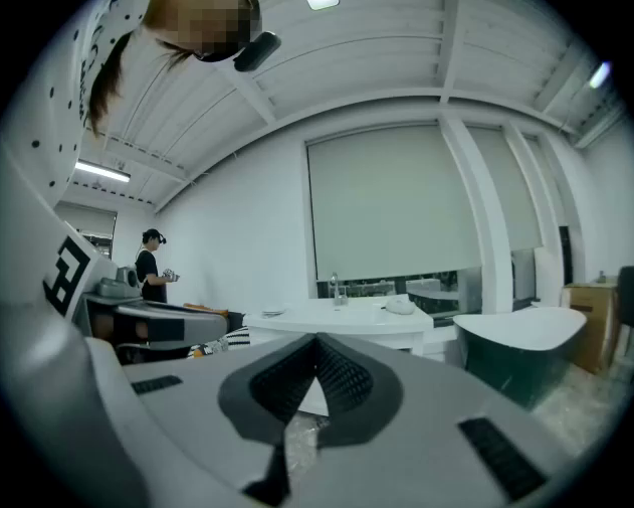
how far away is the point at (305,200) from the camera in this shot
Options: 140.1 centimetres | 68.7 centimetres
140.1 centimetres
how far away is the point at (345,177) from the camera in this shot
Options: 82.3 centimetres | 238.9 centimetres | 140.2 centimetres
140.2 centimetres
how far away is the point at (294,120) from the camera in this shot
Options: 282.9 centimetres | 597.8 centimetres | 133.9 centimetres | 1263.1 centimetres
133.9 centimetres
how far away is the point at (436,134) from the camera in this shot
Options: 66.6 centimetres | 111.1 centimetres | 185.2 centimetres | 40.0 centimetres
111.1 centimetres
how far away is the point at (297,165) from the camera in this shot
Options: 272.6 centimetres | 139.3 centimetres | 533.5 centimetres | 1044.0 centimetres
139.3 centimetres
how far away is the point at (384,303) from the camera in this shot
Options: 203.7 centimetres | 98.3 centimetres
98.3 centimetres
